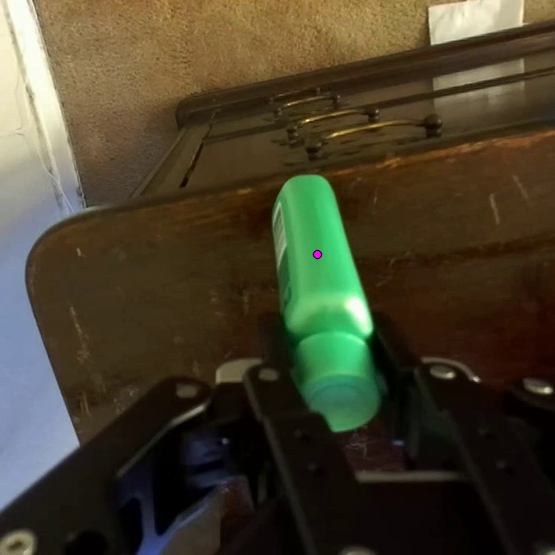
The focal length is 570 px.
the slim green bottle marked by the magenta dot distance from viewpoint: 172mm
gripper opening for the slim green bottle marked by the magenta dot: 24mm
